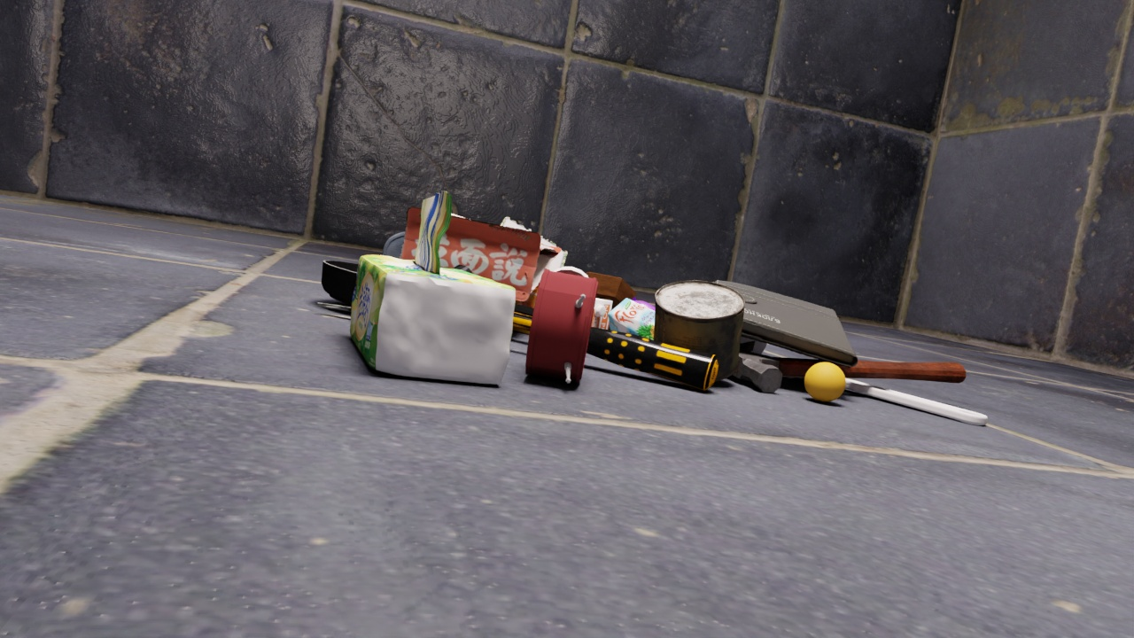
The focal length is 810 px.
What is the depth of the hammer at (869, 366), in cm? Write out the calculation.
Edges: (762, 364), (965, 371)
Physical span across the view ≈ 22.9 cm
Span in the image = √((965 - 762)² + (371 - 364)²) = 203 px
Distance from the camera = focal length × physical span / span in the image = 810 × 22.9 / 203 = 91.4 cm
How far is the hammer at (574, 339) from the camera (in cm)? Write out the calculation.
Edges: (526, 343), (718, 360)
Physical span across the view ≈ 19.2 cm
Span in the image = √((718 - 526)² + (360 - 343)²) = 193 px
Distance from the camera = focal length × physical span / span in the image = 810 × 19.2 / 193 = 80.6 cm
